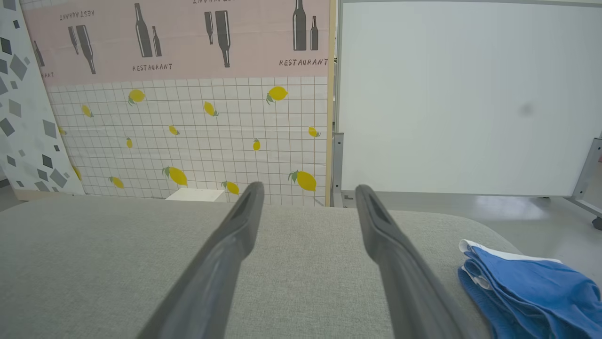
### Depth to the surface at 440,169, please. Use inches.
42.0 inches.

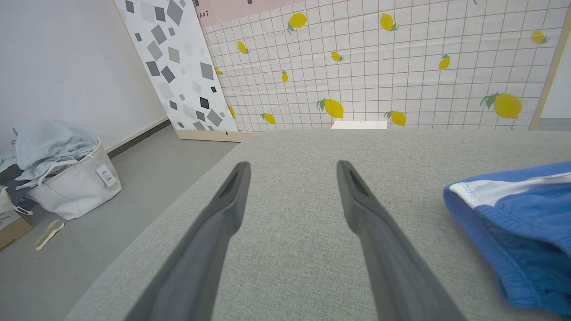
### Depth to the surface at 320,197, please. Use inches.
11.4 inches.

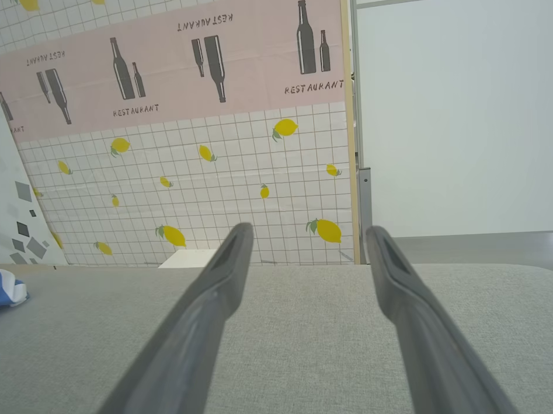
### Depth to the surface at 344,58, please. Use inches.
31.1 inches.

